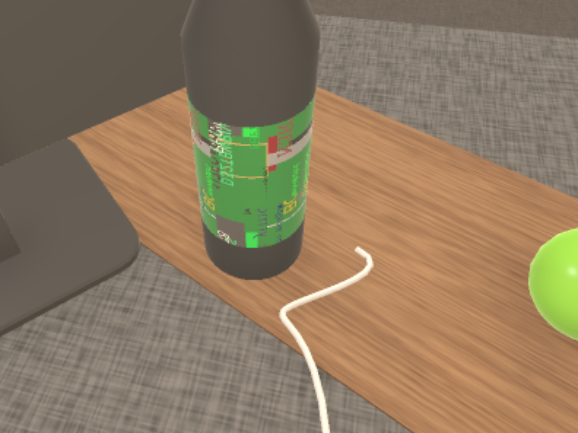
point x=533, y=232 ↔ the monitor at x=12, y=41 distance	398 millimeters.
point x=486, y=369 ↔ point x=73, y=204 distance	323 millimeters.
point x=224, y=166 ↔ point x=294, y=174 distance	45 millimeters.
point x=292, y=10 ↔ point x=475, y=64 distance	382 millimeters.
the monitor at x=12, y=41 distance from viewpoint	336 millimeters.
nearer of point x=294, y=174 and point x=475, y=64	Point x=294, y=174.
